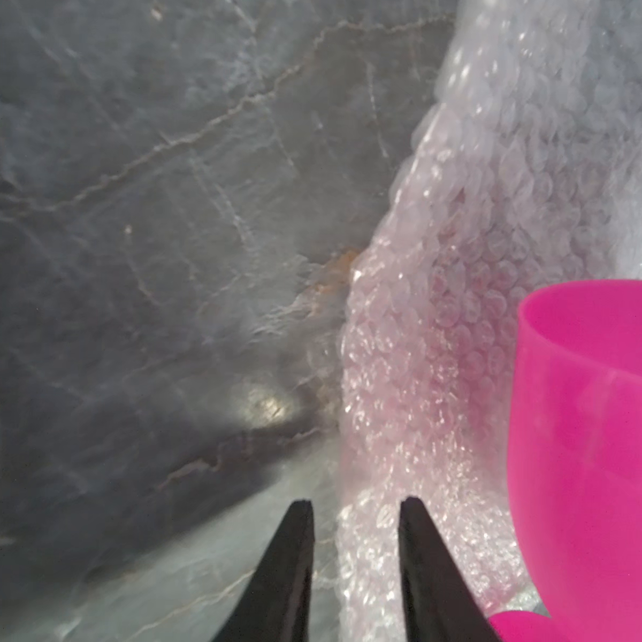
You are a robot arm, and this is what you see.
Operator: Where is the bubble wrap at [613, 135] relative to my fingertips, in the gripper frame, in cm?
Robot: 11.0 centimeters right, 8.4 centimeters up, 10.2 centimeters forward
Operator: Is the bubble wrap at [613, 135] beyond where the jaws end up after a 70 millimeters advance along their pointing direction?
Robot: yes
